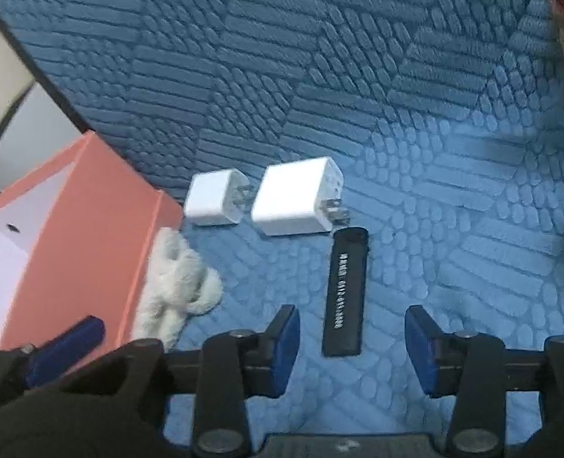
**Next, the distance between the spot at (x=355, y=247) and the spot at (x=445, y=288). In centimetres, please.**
I'd say 6.5 centimetres.

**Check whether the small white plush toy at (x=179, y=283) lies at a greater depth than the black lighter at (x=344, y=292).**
Yes.

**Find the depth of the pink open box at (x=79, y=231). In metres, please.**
The pink open box at (x=79, y=231) sits about 0.296 metres away.

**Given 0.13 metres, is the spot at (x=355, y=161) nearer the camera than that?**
No.

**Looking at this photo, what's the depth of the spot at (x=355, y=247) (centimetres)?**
Its depth is about 26.8 centimetres.

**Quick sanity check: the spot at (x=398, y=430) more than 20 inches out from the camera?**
No.

